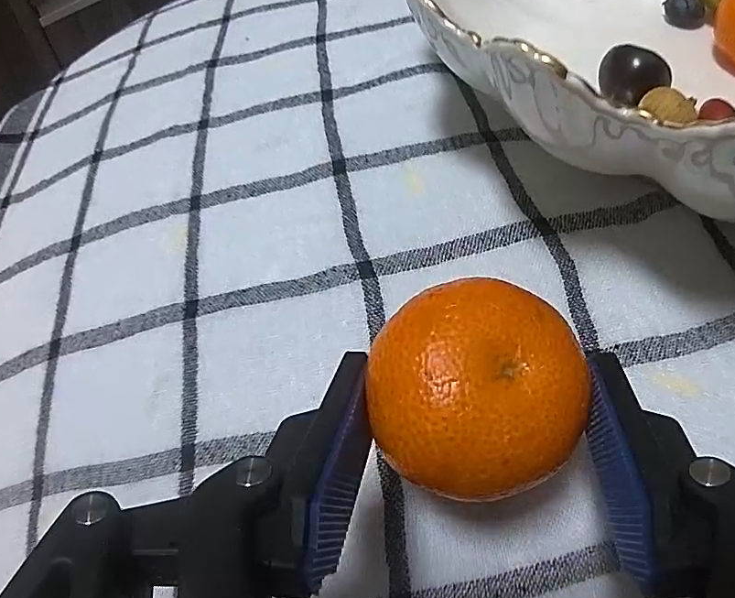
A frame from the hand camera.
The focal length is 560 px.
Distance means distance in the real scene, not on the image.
Prompt: Please estimate how far the spot at (691, 14) lies from the spot at (520, 383).
Response: 226 mm

Prompt: Compute the depth of the spot at (724, 48) in camera coordinates.
Response: 188 mm

Prompt: Compute the depth of the spot at (520, 383) in camera coordinates.
Response: 96 mm

Prompt: Which is the closer of the two, the spot at (248, 208) or the spot at (351, 424)?
Response: the spot at (351, 424)

